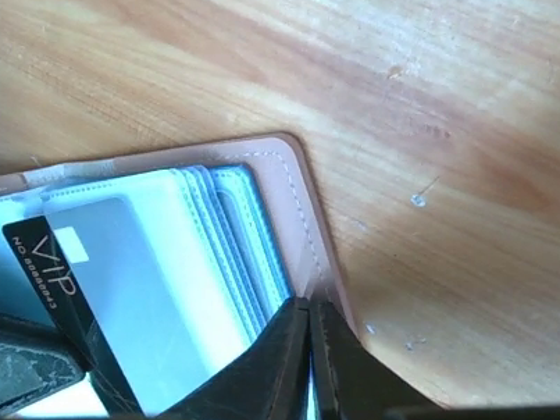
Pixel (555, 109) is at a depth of 9.8 cm.
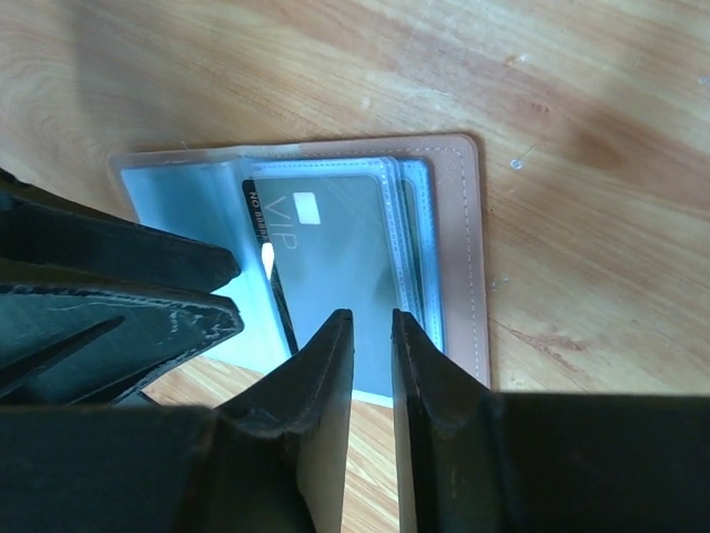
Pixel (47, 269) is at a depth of 13.6 cm.
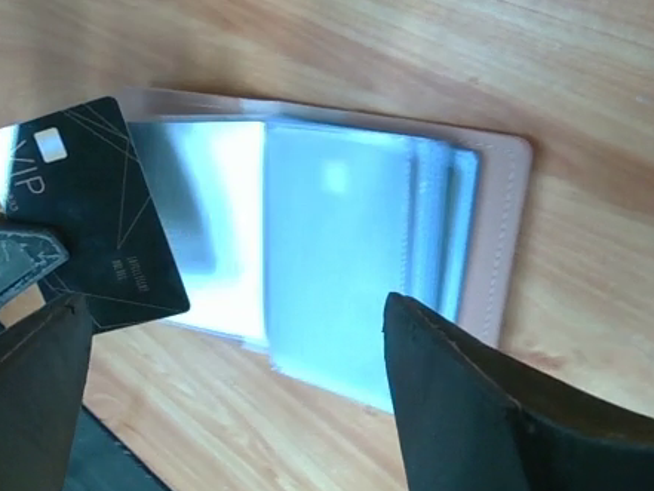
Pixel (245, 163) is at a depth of 23.2 cm.
